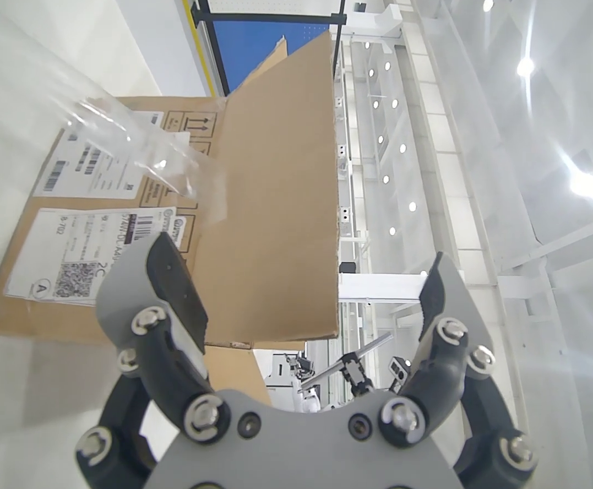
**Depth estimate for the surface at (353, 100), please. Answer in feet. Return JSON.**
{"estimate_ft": 23.1}

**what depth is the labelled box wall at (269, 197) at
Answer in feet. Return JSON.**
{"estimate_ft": 0.6}

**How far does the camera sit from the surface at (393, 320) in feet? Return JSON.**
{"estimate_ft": 20.5}

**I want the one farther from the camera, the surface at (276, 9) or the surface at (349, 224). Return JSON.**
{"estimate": "surface at (349, 224)"}

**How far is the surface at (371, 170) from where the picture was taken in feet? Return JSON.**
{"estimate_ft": 22.5}

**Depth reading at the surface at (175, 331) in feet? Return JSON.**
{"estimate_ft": 0.3}

